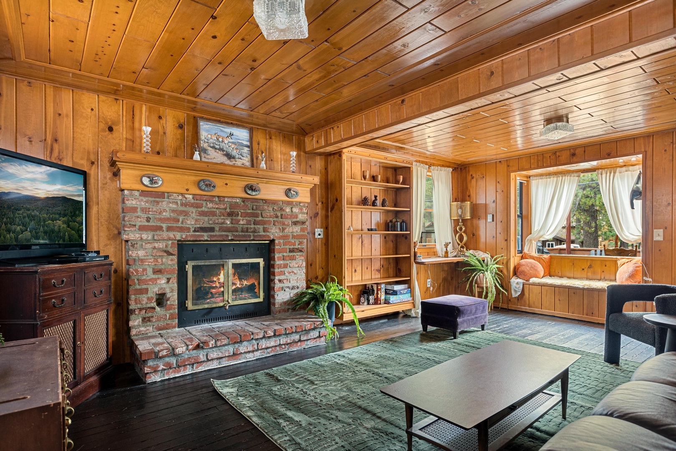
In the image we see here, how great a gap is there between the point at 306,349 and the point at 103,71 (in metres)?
3.11

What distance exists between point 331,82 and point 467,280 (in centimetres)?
425

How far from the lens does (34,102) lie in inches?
117

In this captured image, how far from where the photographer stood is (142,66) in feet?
9.32

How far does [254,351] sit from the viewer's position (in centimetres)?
346

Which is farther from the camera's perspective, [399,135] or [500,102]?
[399,135]

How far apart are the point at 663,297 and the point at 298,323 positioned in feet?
9.99

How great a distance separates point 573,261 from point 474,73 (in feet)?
14.5

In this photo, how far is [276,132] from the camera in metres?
4.41

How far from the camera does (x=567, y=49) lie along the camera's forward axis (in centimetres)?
233

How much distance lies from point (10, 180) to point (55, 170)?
383mm

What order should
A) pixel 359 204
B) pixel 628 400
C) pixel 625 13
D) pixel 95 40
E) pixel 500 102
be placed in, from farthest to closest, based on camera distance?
pixel 359 204 → pixel 500 102 → pixel 95 40 → pixel 625 13 → pixel 628 400

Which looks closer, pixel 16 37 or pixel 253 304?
pixel 16 37

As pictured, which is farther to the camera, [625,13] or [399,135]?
[399,135]

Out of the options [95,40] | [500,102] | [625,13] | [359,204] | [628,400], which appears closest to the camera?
[628,400]

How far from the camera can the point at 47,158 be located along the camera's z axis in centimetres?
303

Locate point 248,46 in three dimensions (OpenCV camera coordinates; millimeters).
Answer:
(-633, -1268, 2541)

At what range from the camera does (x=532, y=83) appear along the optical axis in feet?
8.55

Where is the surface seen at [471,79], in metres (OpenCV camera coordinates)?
(1.07, -1.17, 2.88)

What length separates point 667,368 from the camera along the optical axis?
6.29 feet

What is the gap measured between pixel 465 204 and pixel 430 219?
66cm

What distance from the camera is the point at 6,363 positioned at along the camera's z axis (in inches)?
52.3

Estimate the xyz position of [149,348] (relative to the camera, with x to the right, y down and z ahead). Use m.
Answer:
(-1.55, 1.01, 2.95)
